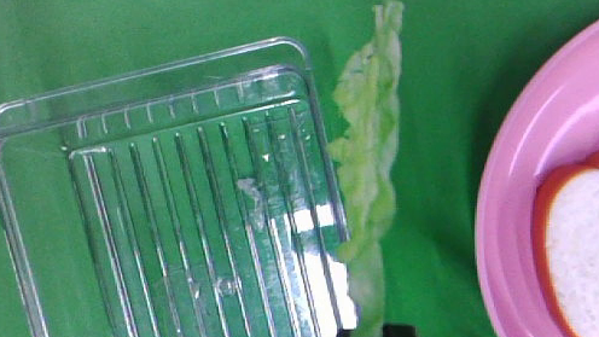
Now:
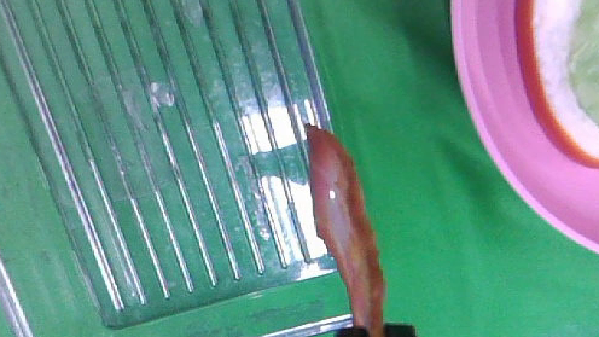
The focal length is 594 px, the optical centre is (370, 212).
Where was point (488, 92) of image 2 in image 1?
[508, 299]
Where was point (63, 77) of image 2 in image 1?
[143, 270]
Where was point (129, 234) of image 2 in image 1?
out of view
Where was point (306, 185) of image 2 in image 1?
out of view
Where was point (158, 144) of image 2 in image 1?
[217, 328]
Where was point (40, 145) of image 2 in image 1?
[116, 326]
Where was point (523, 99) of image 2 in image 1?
[539, 304]
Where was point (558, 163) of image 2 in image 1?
out of view
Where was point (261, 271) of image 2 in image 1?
out of view
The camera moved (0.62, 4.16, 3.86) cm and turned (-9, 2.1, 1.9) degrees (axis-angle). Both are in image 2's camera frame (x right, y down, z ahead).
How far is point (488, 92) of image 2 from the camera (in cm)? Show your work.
Same point in image 1: (508, 299)
Lens distortion: small
With the camera's turn undone = (508, 299) rotated by (9, -2.1, -1.9) degrees = (485, 201)
Shift in y = 201 - 92 = 109 px
Pixels from centre = 201 - 212 = -11 px
Depth = (focal length * move down - pixels from centre * move ahead) / shift = (594 * 4.16 - (-11) * 3.86) / 109 = (2471.04 - (-42.46)) / 109 = 2513.5 / 109 = 23.1 cm
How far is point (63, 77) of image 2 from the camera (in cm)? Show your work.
Same point in image 1: (143, 270)
Lens distortion: small
With the camera's turn undone = (143, 270) rotated by (9, -2.1, -1.9) degrees = (119, 185)
Shift in y = 185 - 77 = 108 px
Pixels from centre = 185 - 212 = -27 px
Depth = (focal length * move down - pixels from centre * move ahead) / shift = (594 * 4.16 - (-27) * 3.86) / 108 = (2471.04 - (-104.22)) / 108 = 2575.26 / 108 = 23.8 cm
